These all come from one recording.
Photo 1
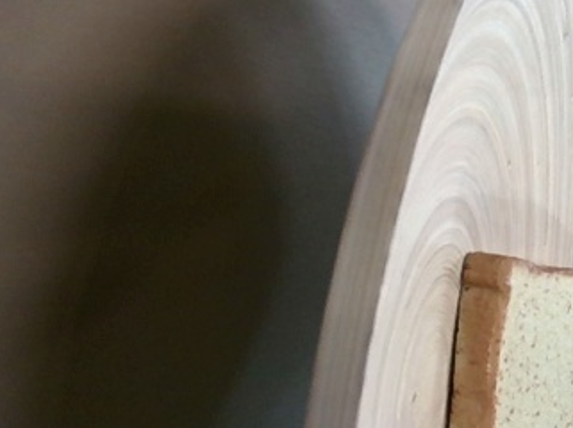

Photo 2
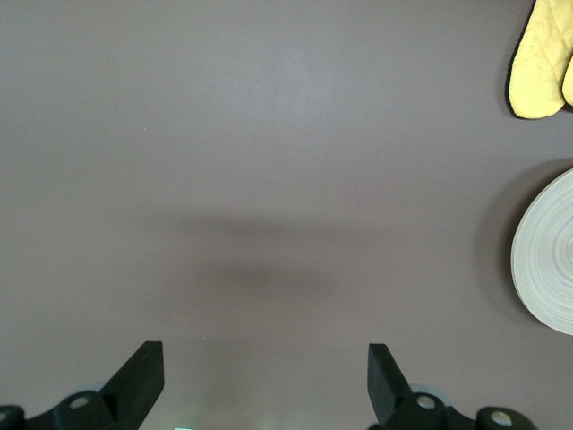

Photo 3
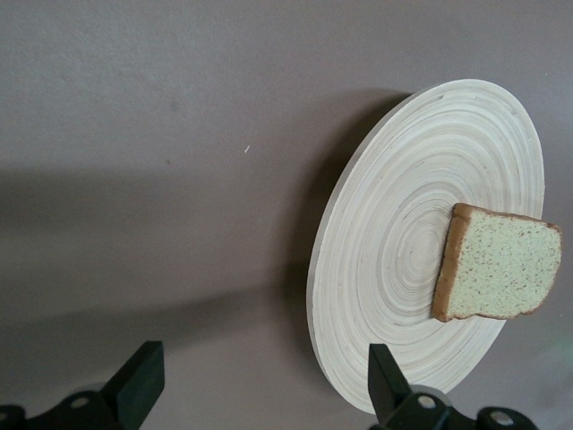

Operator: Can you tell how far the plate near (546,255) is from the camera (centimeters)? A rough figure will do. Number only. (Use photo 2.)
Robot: 56
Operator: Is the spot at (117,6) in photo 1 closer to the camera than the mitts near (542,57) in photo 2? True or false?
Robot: true
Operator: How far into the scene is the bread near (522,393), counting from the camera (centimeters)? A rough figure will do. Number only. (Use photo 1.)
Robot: 25
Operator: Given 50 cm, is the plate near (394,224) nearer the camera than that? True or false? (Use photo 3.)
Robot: true
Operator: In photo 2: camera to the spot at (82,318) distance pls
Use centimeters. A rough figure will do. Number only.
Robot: 59
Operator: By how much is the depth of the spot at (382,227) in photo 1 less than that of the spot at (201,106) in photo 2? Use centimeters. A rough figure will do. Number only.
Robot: 41
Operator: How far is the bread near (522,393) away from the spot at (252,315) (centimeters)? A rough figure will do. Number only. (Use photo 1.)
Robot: 11
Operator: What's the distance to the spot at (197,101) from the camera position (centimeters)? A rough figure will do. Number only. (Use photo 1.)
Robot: 19
